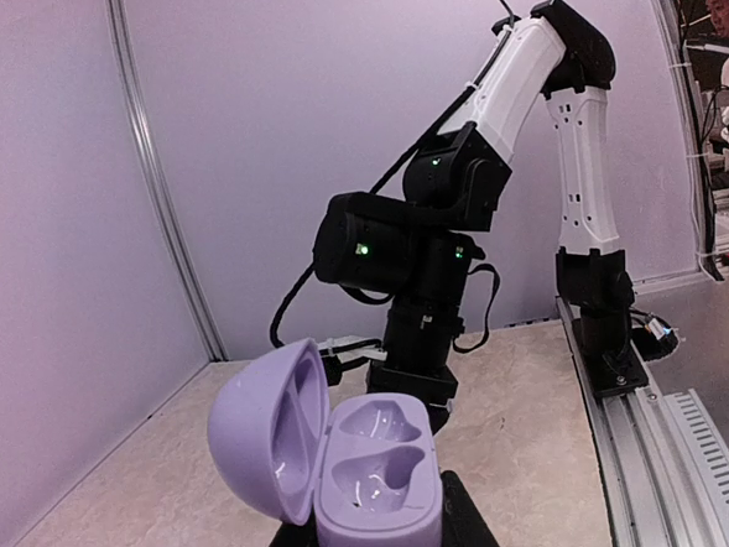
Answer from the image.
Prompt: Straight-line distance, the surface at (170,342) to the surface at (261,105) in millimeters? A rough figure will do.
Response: 512

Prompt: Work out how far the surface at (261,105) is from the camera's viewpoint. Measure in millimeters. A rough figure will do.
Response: 761

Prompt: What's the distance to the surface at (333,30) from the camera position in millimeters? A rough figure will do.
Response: 679

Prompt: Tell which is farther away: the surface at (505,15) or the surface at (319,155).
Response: surface at (319,155)

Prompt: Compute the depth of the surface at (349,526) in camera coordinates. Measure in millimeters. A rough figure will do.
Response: 61

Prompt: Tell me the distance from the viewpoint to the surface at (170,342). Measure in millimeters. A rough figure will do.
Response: 851

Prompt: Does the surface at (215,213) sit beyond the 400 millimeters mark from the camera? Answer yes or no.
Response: Yes

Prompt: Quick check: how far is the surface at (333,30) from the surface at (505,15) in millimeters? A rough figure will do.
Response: 293

